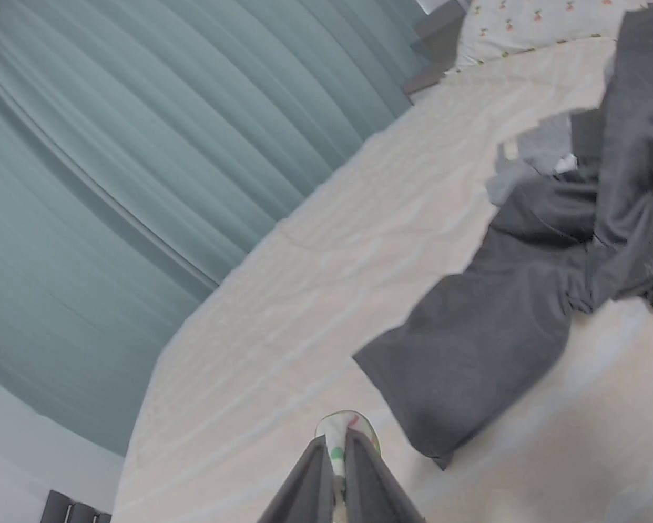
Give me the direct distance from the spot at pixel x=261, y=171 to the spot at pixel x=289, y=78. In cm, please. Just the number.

42.3

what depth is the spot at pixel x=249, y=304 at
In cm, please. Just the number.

61.5

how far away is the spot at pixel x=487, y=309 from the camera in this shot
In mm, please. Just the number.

156

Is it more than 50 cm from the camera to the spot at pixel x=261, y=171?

Yes

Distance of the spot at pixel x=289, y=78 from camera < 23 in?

No

